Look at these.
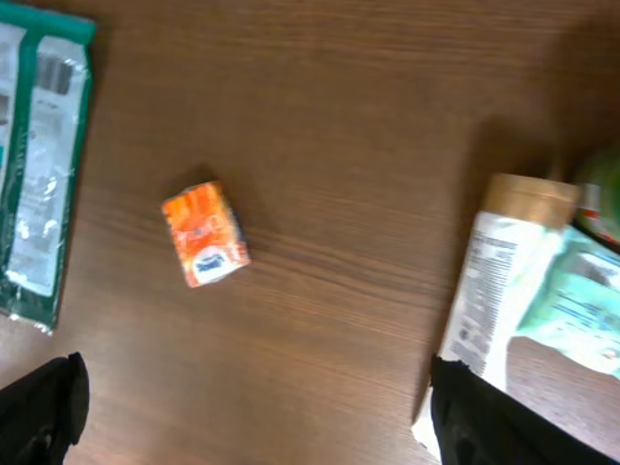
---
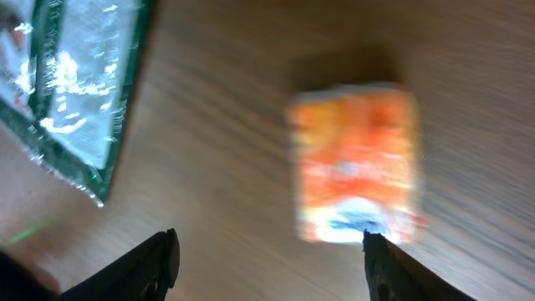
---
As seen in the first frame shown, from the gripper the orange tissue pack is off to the left.
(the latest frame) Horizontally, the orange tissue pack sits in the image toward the right.
